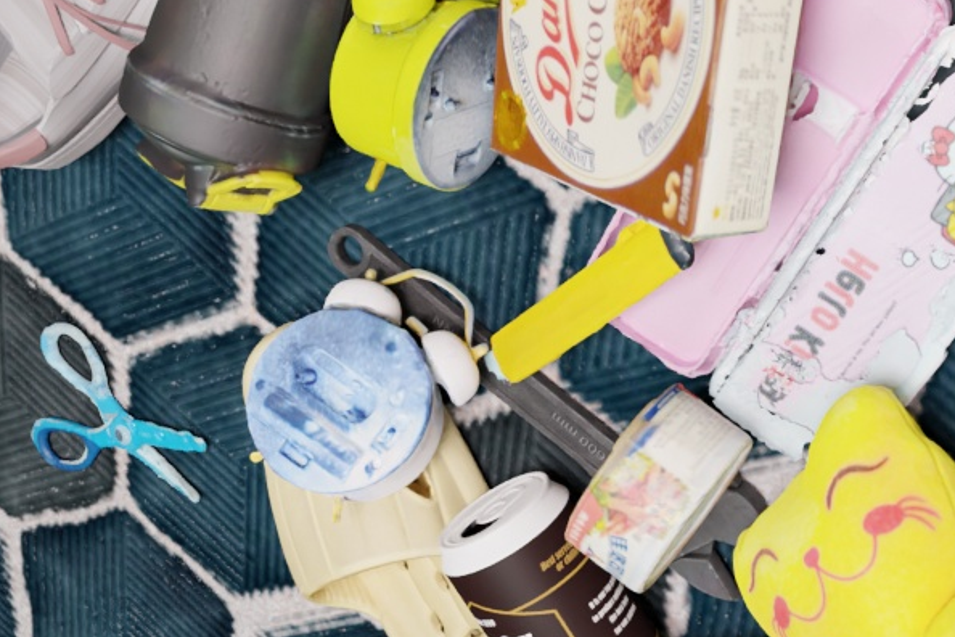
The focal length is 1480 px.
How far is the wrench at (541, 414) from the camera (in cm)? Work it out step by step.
Edge pixels: (328, 240), (732, 544)
Actual span parallel to the image plane ≈ 24.6 cm
Apparent span = √((732 - 328)² + (544 - 240)²) = 506 px
Distance from the camera = focal length × actual span / apparent span = 1480 × 24.6 / 506 = 72.0 cm
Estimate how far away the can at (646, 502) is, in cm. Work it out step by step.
Edge pixels: (711, 406), (598, 565)
Actual span parallel to the image plane ≈ 8.5 cm
Apparent span = √((711 - 598)² + (565 - 406)²) = 195 px
Distance from the camera = focal length × actual span / apparent span = 1480 × 8.5 / 195 = 64.5 cm
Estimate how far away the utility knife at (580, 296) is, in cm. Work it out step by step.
Edge pixels: (489, 367), (675, 234)
Actual span parallel to the image plane ≈ 10.1 cm
Apparent span = √((675 - 489)² + (367 - 234)²) = 229 px
Distance from the camera = focal length × actual span / apparent span = 1480 × 10.1 / 229 = 65.3 cm
